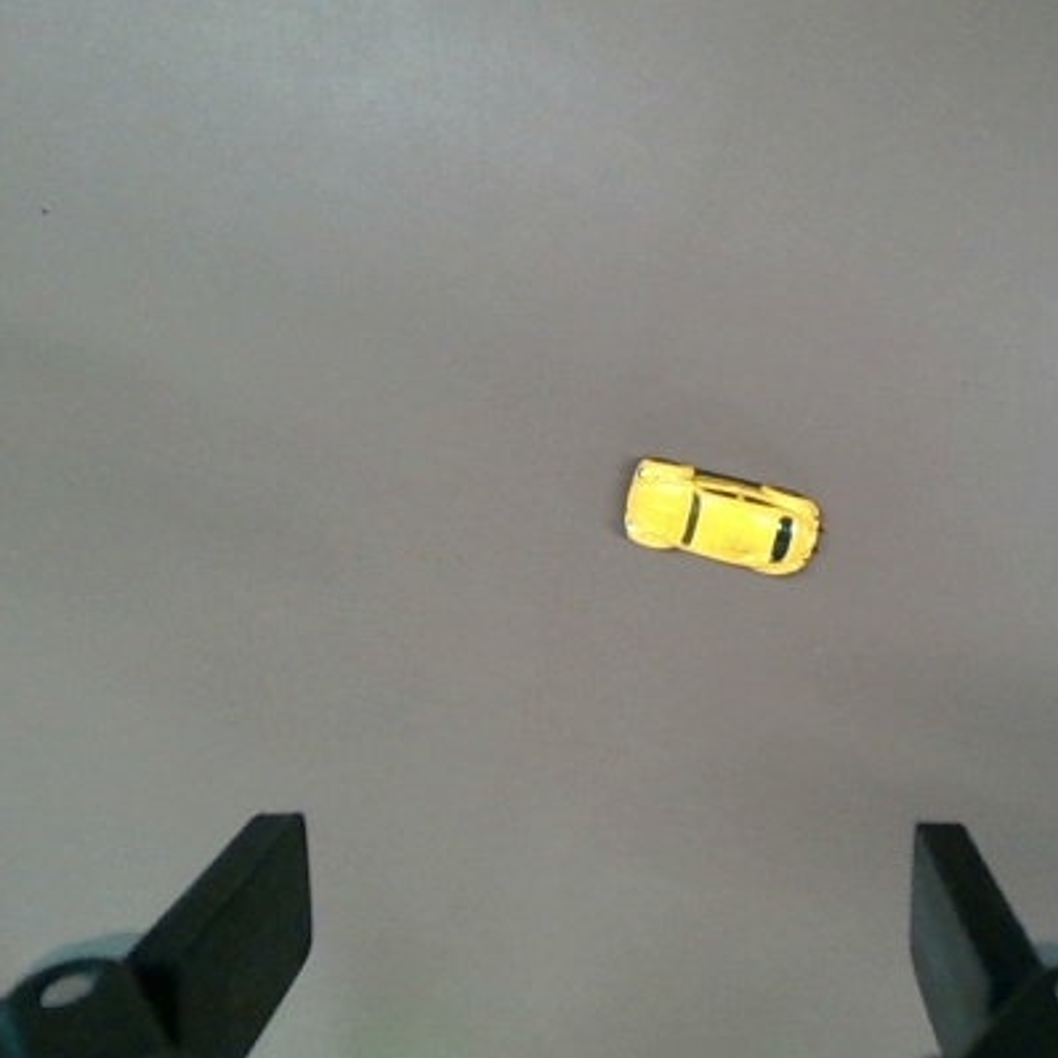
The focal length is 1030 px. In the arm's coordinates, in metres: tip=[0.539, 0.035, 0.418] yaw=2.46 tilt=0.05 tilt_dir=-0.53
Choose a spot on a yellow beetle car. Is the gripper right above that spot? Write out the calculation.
Yellow beetle car: at (729, 519)
Where the gripper would land: (698, 488)
Offset right in the image ≈ 0.016 m
Offset up in the image ≈ -0.017 m
Image right, in the arm's axes = (cos(yaw), sin(yaw)) = (cos(2.46), sin(2.46)) = (-0.777, 0.630)
Image up, in the arm's axes = (-sin(yaw), cos(yaw)) = (-0.630, -0.777)
Move = offset right * image right + offset up * image up = 0.016 * (-0.777, 0.630) + (-0.017) * (-0.630, -0.777) = (-0.002, 0.023) m
Goal = tip + move = (0.539, 0.035) + (-0.002, 0.023) = (0.537, 0.058) m
Length of the move = sqrt((-0.002)^2 + 0.023^2) = 0.023 m
Lined up (within 0.02 m)? 0.023 >= 0.02, so no
